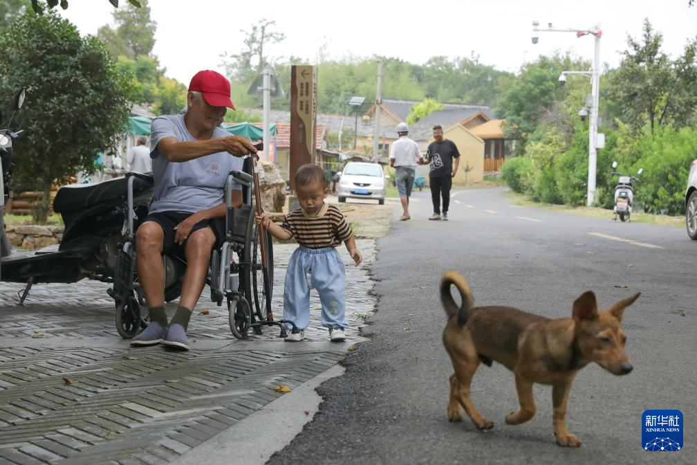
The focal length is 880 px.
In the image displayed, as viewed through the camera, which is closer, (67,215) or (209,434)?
(209,434)

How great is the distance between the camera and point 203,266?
536cm

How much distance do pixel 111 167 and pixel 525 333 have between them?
27.2m

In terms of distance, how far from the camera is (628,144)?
1293 inches

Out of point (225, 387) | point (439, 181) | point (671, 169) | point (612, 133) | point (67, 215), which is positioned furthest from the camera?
point (612, 133)

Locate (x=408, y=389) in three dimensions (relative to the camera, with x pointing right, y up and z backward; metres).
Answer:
(0.28, -0.72, -4.05)

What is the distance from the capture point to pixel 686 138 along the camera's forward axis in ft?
85.2

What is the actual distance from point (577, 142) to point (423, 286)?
28940mm

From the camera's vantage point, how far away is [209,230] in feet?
17.9

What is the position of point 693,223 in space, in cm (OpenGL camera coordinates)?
(544, 15, -1387)

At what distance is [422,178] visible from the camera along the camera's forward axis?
60.4 meters

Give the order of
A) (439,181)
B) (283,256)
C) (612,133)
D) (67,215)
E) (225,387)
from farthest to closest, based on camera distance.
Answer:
(612,133) → (439,181) → (283,256) → (67,215) → (225,387)

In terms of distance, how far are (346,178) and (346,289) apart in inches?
1037

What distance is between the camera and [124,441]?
3.34 meters

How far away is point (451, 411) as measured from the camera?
3445mm

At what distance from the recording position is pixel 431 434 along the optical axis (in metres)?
3.33

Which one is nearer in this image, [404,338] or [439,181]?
[404,338]

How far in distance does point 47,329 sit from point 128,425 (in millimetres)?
2705

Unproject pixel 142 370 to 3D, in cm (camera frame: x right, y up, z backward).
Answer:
(-107, -72, -458)

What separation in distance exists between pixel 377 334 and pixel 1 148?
322 cm

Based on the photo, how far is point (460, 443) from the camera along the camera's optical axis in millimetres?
3207

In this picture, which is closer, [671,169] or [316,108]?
[316,108]

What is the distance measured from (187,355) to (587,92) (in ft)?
201
